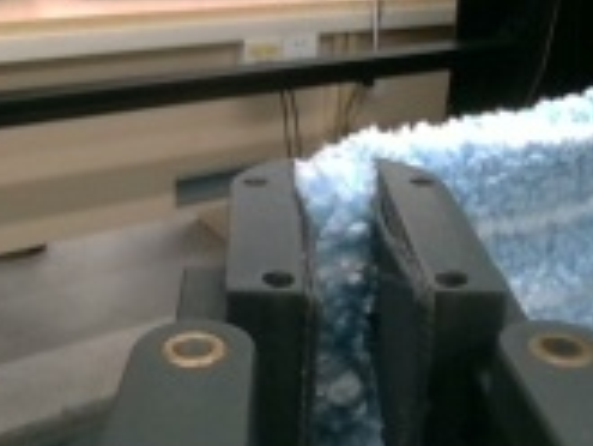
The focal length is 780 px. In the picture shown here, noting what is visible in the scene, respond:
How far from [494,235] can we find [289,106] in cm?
145.6

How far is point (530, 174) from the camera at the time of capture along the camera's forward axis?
0.122 meters

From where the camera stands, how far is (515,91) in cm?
144.6

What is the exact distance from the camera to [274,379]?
0.082 metres

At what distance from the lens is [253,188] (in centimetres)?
10.5

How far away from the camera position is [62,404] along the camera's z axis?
4.869 ft

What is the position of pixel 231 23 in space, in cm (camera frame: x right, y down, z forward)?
(-11.9, -36.2, 139.2)

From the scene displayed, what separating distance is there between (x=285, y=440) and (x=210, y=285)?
2.0 cm

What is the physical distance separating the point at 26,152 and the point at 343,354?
1.296m

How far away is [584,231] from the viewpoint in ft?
0.424

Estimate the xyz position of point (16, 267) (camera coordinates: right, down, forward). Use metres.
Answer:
(-0.699, 0.111, 1.908)

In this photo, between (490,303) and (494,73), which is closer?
(490,303)

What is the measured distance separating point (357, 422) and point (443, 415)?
0.74 inches

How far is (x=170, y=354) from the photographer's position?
0.234 feet

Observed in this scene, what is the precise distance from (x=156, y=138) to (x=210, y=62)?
172mm

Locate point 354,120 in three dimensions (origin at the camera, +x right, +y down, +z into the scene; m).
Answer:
(0.117, -0.215, 1.633)

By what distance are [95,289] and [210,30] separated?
770 millimetres

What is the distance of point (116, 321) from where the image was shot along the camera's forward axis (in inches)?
68.55

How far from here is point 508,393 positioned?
7.0cm
